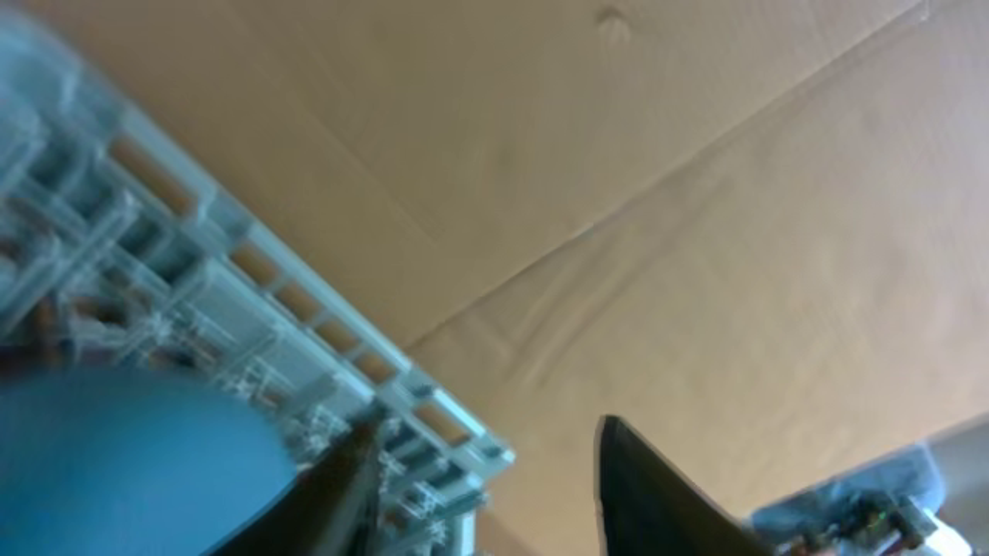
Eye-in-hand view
Q: How far do I need to slide sideways to line up with the dark blue plate at (107, 462)? I need it in cm. Round it.
A: 12 cm left.
Q: What advance is still needed to bring the fingertips level with the dark blue plate at (107, 462)? I need it in cm. Round it.
A: 4 cm along the approach axis.
Q: Which vertical adjustment, up or down in the camera picture, aims the jaws straight at the dark blue plate at (107, 462)?
A: Nudge it down.
